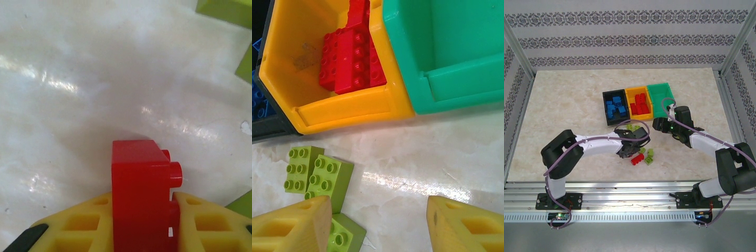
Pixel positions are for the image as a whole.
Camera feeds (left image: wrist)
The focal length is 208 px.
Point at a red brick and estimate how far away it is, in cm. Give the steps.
Pixel: (137, 183)
Endpoints: (112, 195), (169, 195)
Apparent size = 169 - 112 = 57 px
Physical size ~ 1.9 cm
Depth = focal length * physical size / apparent size = 208 * 1.9 / 57 = 6.9 cm
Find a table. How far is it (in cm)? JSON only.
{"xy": [74, 78], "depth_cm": 9.0}
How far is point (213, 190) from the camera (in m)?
0.11
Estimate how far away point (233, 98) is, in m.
0.10
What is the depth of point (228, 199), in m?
0.11
